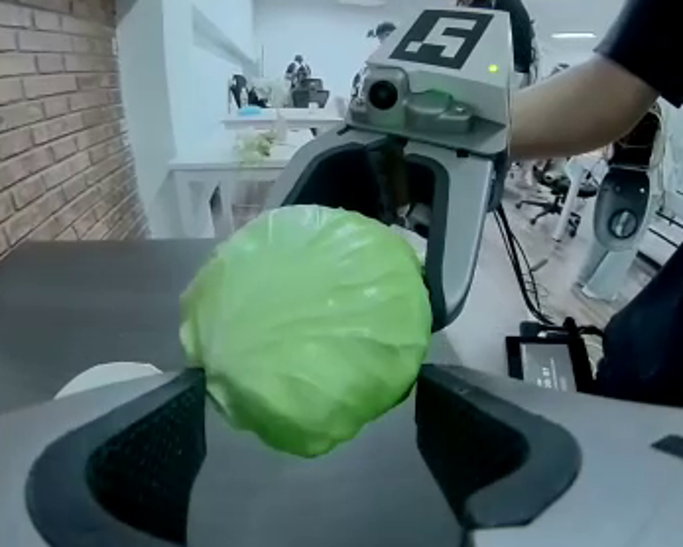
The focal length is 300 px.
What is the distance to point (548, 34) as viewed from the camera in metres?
3.29

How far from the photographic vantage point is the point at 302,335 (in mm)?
76

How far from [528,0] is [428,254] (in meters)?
5.76

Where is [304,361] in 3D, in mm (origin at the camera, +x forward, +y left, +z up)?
(75, 9, -22)

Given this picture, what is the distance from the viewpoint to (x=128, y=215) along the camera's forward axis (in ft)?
3.34

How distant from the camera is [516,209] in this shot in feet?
9.42

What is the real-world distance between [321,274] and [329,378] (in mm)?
28

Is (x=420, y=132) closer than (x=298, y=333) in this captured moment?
No

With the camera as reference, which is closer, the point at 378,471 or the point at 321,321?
the point at 321,321

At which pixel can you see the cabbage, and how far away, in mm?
(306,327), 76 mm

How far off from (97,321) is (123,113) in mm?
1014

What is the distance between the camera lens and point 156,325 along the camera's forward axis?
360 millimetres

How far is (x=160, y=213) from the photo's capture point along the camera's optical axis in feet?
3.81

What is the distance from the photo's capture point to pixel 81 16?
1.667 feet

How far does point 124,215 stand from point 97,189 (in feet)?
0.69

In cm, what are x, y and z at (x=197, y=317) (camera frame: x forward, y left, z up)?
(8.4, 4.3, -1.4)

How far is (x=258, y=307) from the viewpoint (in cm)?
7.7

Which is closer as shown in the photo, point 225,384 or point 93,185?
point 225,384
